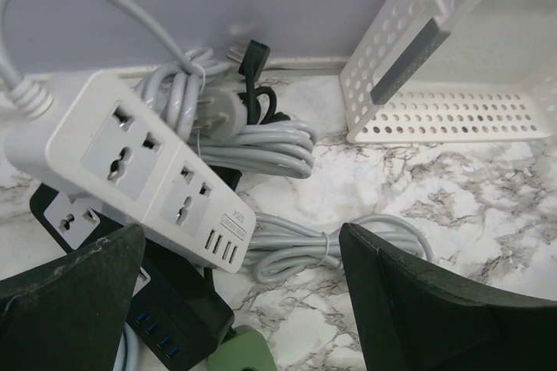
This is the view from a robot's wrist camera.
- If an editor dragged the two together until they overlapped, respecting occlusion by depth, which of the white power strip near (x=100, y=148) or the green plug would get covered?
- the green plug
- If this photo were printed and then turned round through a full circle, which side would the white power strip be on, left or right?
- left
- Looking through the wrist camera, on which side of the gripper would you not find the white power strip: left or right?
- right
- First claim: the white power strip is not nearer the camera than the green plug. Second claim: the green plug is not nearer the camera than the white power strip. Which is mistaken, the first claim or the second claim?
- the first claim
- Pulling the white perforated basket near (x=463, y=73) to centre it in the picture: is the trailing edge its left or right side?
- right
